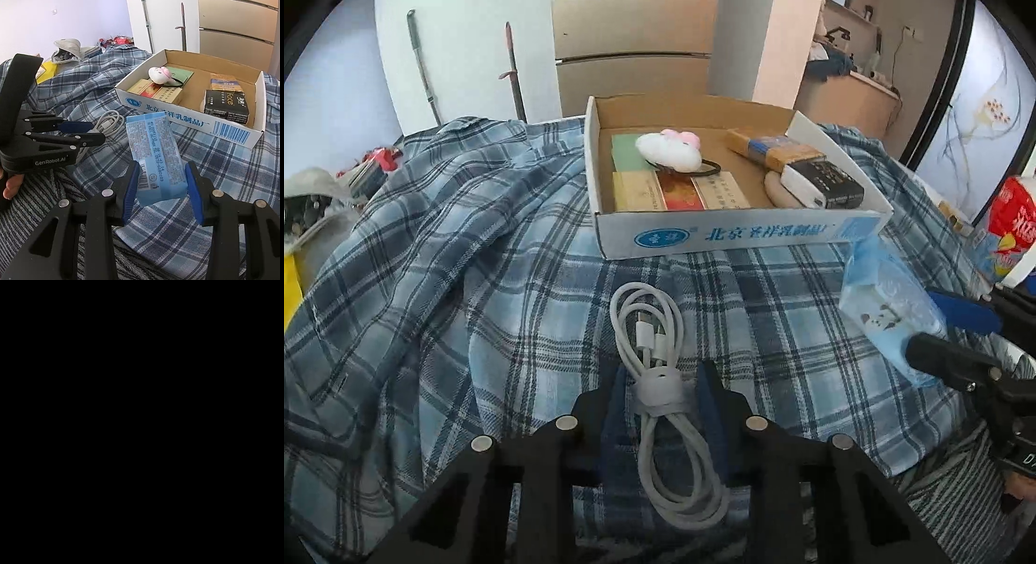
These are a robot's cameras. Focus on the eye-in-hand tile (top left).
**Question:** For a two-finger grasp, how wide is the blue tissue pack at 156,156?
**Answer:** Around 3.4 centimetres, I'd say.

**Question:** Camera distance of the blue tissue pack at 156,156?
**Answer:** Depth: 11.6 centimetres.

